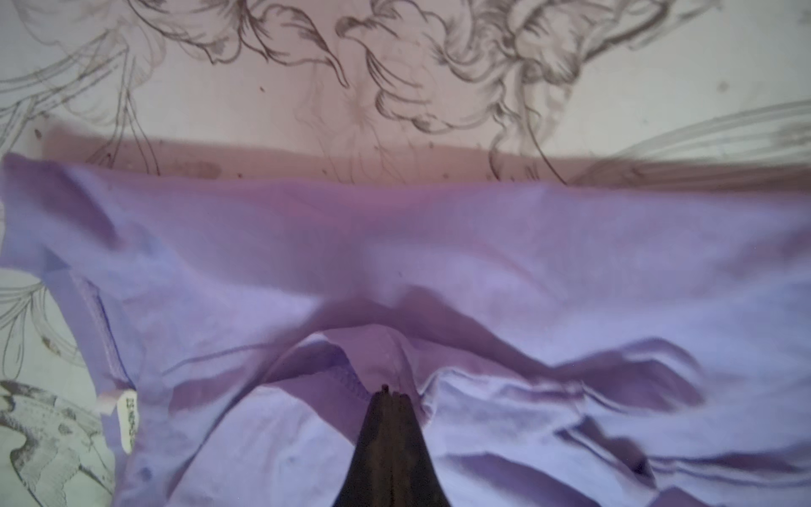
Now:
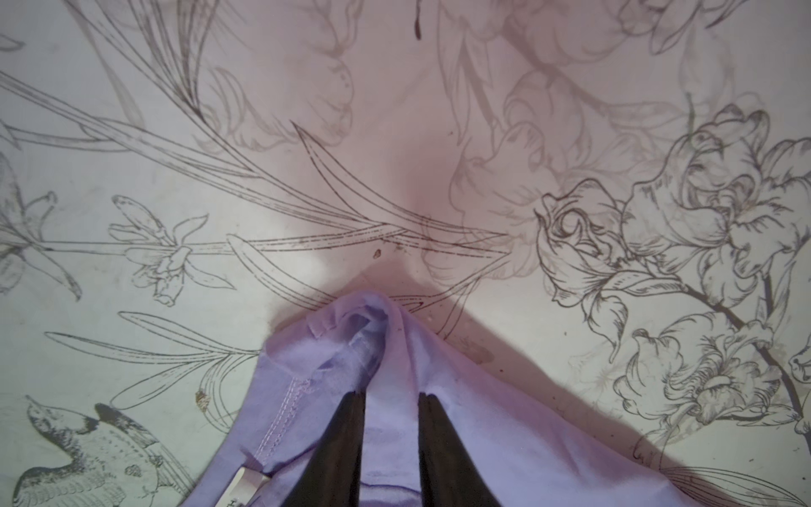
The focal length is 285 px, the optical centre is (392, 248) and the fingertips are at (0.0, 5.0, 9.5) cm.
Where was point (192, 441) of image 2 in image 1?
[74, 385]
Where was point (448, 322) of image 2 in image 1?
[146, 157]
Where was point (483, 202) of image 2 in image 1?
[61, 17]
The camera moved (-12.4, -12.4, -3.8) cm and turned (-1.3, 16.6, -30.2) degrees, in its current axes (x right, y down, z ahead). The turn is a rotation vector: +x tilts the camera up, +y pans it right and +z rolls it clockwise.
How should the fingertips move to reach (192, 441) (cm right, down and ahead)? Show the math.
Same point in image 1: (74, 385)
Lens distortion: small
Without the rotation = (74, 385) rotated by (1.3, -16.6, 30.2) degrees = (-261, 143)
Shift in x = -261 - 192 = -453 px
Pixels from centre = -261 - 392 = -653 px
Depth = (focal length * move right - pixels from centre * move ahead) / shift = (285 * (-12.4) - (-653) * (-3.8)) / (-453) = (-3534 - 2481.4) / (-453) = -6015.4 / (-453) = 13.3 cm
Right of the camera ≈ -9.4 cm
Down from the camera ≈ 8.4 cm
From the fingertips = (right, down, depth) - fingertips = (-9.4, 8.4, 13.3) - (0.0, 5.0, 9.5) = (-9.4, 3.4, 3.8) cm
Between the fingers? no
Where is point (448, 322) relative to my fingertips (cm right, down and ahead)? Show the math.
Same point in image 1: (146, 157)
Lens distortion: small
Without the rotation = (146, 157) rotated by (1.3, -16.6, 30.2) degrees = (75, -61)
Shift in y = -61 - 322 = -383 px
Pixels from centre = -61 - 248 = -309 px
Depth = (focal length * move down - pixels from centre * move ahead) / shift = (285 * (-12.4) - (-309) * (-3.8)) / (-383) = (-3534 - 1174.2) / (-383) = -4708.2 / (-383) = 12.3 cm
Right of the camera ≈ 2.4 cm
Down from the camera ≈ 3.0 cm
From the fingertips = (right, down, depth) - fingertips = (2.4, 3.0, 12.3) - (0.0, 5.0, 9.5) = (2.4, -2.0, 2.8) cm
Between the fingers? no
